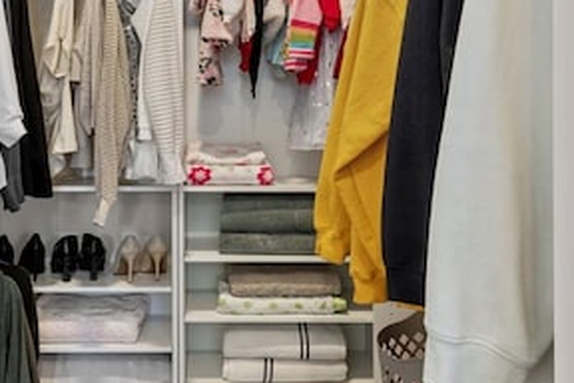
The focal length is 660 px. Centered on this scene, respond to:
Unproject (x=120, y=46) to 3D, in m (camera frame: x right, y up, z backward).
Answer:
(-0.57, 0.50, -2.20)

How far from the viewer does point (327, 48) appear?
7.20ft

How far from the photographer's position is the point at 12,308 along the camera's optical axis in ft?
6.39

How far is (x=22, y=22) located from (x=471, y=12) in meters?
1.63

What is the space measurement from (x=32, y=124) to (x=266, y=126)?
3.16 ft

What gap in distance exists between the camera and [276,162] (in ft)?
8.88

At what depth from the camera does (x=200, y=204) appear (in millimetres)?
2702

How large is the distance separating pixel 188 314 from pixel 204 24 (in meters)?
1.03

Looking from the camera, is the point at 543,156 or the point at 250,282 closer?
the point at 543,156

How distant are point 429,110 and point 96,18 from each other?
1.48 meters

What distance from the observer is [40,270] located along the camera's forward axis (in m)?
2.52

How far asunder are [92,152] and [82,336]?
2.17 feet

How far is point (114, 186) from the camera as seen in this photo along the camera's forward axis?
2178mm

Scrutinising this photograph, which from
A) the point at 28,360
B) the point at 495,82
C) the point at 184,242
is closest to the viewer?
the point at 495,82

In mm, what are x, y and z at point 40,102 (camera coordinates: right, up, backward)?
(-795, 288, -2083)

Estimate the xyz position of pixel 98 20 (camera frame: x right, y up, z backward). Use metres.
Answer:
(-0.64, 0.58, -2.16)

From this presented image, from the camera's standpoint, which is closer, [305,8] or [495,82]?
[495,82]

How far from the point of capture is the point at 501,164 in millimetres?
816

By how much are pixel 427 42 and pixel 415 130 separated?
14 cm

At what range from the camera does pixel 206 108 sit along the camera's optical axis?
2.67 metres

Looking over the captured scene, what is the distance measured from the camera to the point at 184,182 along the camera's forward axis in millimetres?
2300

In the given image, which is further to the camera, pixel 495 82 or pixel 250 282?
pixel 250 282

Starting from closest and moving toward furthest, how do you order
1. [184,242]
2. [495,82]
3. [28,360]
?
[495,82]
[28,360]
[184,242]
